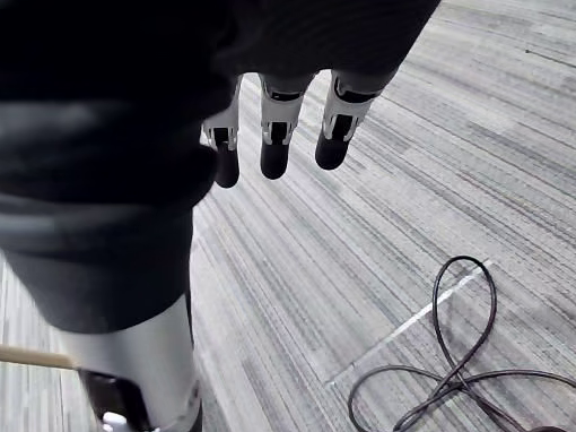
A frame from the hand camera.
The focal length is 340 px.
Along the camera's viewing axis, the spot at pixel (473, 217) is 57 centimeters out.
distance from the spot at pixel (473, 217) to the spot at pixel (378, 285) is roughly 18 centimeters
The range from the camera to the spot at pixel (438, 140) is 66 centimeters.
